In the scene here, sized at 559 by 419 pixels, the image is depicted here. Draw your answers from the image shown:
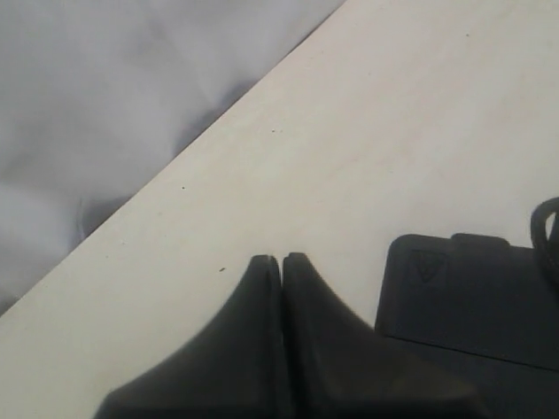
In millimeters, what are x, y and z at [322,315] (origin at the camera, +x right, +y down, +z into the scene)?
(8, 20, 83)

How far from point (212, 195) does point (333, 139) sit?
12.7cm

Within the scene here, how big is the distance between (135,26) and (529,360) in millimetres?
378

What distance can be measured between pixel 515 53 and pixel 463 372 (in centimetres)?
30.8

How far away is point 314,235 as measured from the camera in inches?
13.86

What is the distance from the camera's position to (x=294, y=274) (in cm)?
10.2

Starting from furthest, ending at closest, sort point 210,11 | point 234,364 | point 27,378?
point 210,11 > point 27,378 > point 234,364

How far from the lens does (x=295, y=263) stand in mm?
109

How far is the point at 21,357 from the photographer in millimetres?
386

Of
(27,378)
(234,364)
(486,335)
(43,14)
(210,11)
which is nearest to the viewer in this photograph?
(234,364)

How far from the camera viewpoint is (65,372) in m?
0.361

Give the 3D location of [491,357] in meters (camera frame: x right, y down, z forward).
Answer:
(0.097, 0.067, 0.205)

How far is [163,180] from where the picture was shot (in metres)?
0.458

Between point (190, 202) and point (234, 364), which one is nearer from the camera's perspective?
point (234, 364)

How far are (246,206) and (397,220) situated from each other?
13.4 centimetres

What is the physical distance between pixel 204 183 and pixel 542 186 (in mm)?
288

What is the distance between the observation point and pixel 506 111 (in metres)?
0.356

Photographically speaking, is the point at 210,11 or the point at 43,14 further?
the point at 210,11

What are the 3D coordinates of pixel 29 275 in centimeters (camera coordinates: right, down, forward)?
(-23.9, 6.2, 42.4)

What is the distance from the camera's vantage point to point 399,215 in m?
0.335

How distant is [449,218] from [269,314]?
0.874 feet

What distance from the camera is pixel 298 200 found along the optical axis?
37.8 cm

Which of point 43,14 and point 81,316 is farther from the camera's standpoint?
point 81,316
